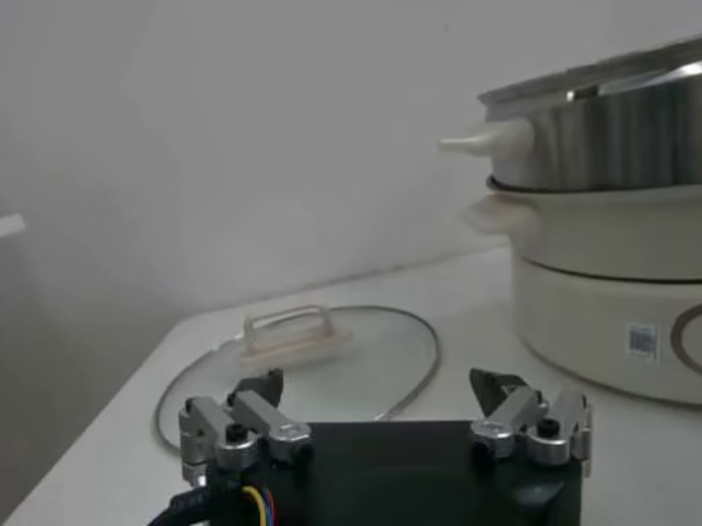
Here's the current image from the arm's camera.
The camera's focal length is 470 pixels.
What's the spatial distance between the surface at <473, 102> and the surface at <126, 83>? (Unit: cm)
48.6 centimeters
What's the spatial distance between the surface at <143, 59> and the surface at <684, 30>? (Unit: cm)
75.9 centimeters
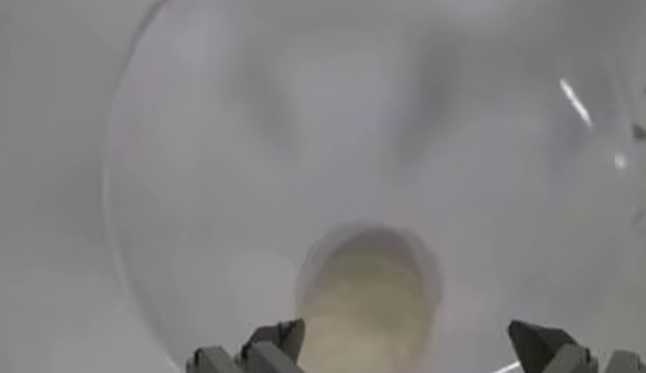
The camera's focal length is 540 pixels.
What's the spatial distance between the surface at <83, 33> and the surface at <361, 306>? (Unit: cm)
23.1 centimeters
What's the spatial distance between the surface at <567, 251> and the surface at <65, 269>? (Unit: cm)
31.5 centimeters
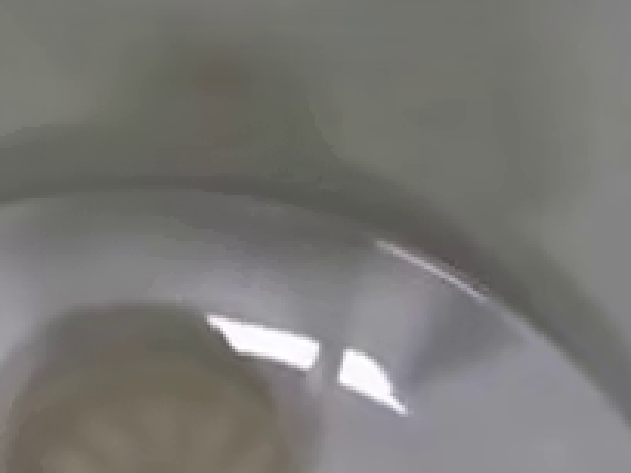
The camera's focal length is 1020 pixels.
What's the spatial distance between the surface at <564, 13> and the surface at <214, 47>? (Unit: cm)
10.3 centimeters
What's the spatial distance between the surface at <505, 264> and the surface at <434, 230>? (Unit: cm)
2.3 centimeters
